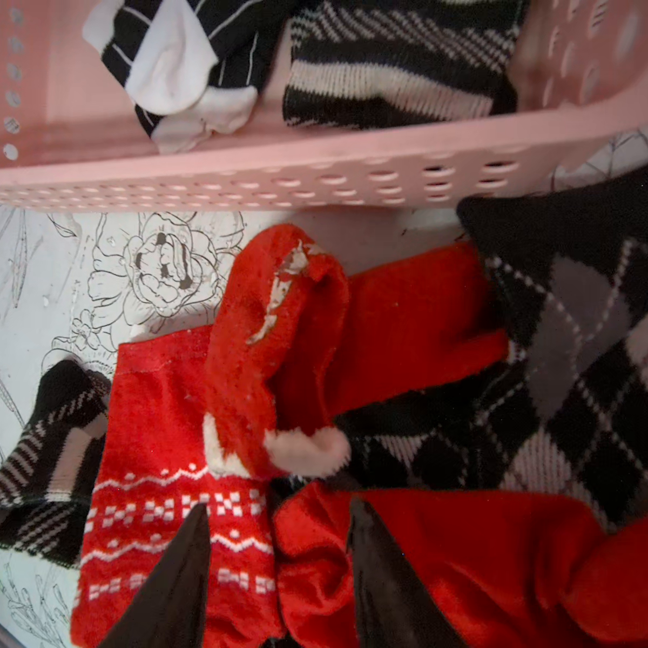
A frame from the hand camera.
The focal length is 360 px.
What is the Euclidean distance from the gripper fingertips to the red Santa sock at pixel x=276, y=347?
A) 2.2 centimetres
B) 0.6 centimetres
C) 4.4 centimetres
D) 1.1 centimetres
C) 4.4 centimetres
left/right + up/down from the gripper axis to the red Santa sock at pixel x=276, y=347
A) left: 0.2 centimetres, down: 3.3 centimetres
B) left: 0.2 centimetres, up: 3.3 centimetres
B) left: 0.2 centimetres, up: 3.3 centimetres
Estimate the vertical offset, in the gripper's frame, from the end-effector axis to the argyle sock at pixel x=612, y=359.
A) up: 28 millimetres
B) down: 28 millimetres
A) up: 28 millimetres
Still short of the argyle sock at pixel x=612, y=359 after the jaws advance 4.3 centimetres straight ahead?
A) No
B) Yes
A) No
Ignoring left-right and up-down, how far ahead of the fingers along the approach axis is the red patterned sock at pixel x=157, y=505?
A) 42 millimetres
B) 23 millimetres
A) 42 millimetres
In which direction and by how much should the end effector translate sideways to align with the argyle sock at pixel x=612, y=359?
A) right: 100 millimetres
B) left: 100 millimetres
A) right: 100 millimetres
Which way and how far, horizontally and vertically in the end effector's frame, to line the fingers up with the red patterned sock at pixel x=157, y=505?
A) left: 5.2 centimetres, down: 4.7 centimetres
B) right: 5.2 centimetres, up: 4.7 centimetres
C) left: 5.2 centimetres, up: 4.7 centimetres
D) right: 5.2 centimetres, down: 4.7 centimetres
A) left: 5.2 centimetres, down: 4.7 centimetres
